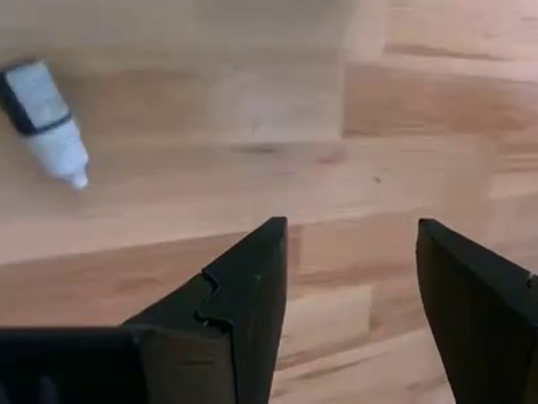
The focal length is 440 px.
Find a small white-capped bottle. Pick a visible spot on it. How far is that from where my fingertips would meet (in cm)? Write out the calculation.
Where the fingertips would meet: pixel (359, 241), depth ≈ 11.0 cm
Small white-capped bottle: pixel (22, 82), depth ≈ 14.1 cm
Forward = object depth - fingertip depth = 14.1 - 11.0 = 3.1 cm
Right of the fingertips ≈ -10.7 cm
Down from the fingertips ≈ -4.6 cm
Total distance = √(forward² + right² + down²) = √(3.1² + (-10.7)² + (-4.6)²) = 12.1 cm
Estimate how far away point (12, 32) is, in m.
0.15
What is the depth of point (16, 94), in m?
0.14
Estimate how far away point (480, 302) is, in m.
0.07
